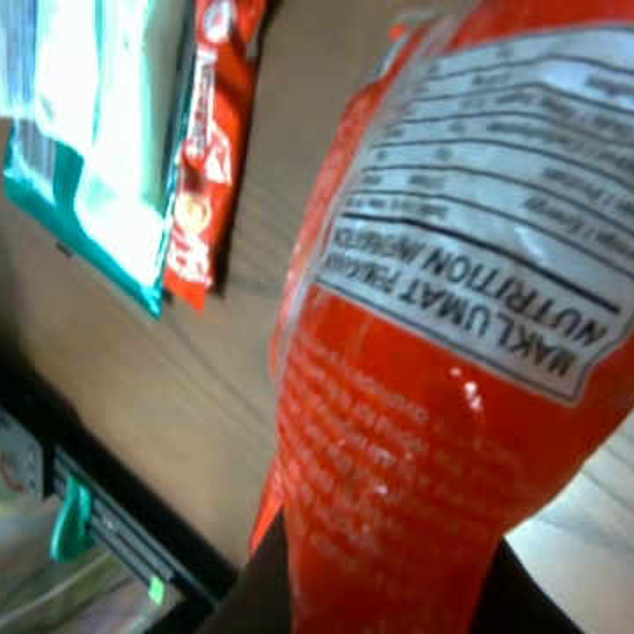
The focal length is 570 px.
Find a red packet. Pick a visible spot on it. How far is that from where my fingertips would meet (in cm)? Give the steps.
Where the fingertips would meet: at (366, 524), depth ≈ 9.5 cm
Red packet: at (219, 161), depth ≈ 24.2 cm
Ahead = object depth - fingertip depth = 24.2 - 9.5 = 14.7 cm
Right of the fingertips ≈ -6.3 cm
Down from the fingertips ≈ -10.0 cm
Distance = √(ahead² + right² + down²) = √(14.7² + (-6.3)² + (-10.0)²) = 18.9 cm
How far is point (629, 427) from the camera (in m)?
0.191
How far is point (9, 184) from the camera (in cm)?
33.8
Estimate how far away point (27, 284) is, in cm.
38.9
